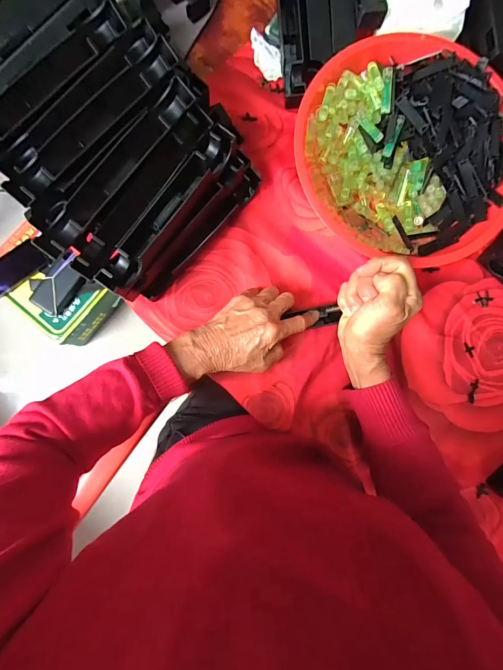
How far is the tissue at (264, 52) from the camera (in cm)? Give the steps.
Opposite edges: (262, 34), (270, 82)
Actual size ~ 6.1 cm
Apparent size = sqrt((270 - 262)**2 + (82 - 34)**2) = 49 px
Focal length ~ 320 px
Depth = focal length * actual size / apparent size = 320 * 6.1 / 49 = 39.8 cm
